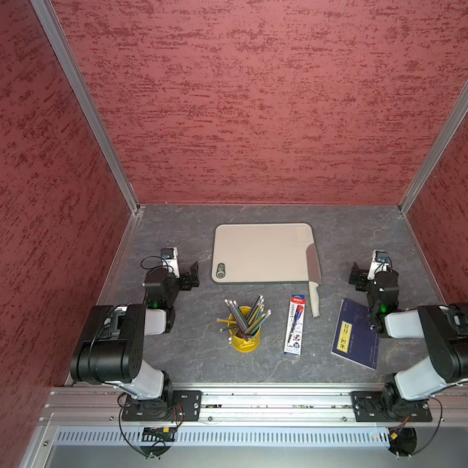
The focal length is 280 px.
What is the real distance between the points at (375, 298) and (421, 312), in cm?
23.5
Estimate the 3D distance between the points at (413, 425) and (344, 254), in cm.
54.5
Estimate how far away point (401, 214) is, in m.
1.243
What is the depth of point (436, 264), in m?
1.066
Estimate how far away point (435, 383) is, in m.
0.530
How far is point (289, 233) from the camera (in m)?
1.123
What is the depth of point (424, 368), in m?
0.558
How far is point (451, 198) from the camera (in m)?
0.989
